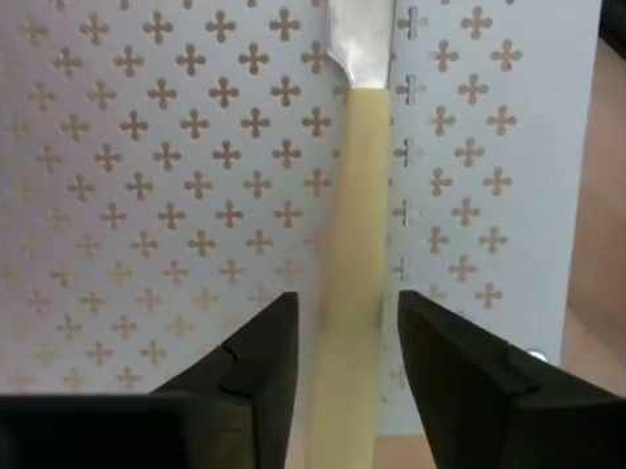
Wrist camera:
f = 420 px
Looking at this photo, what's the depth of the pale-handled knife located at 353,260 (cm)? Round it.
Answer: 10cm
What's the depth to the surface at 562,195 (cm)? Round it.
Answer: 11cm
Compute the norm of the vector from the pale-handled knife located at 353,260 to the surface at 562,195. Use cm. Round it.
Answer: 6cm
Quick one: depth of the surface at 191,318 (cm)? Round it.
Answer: 12cm
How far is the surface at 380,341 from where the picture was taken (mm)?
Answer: 106mm
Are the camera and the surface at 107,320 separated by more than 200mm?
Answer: No
